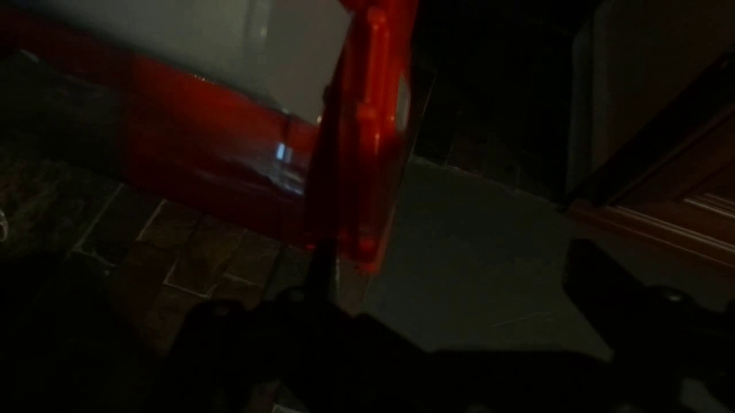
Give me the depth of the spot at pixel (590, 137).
Roughly 22.3 inches.

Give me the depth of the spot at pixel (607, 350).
Roughly 18.3 inches.

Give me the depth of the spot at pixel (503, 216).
Roughly 20.8 inches.

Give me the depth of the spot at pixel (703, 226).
Roughly 18.6 inches.

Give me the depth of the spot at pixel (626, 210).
Roughly 19.2 inches.

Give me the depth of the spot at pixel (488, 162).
Roughly 22.3 inches.

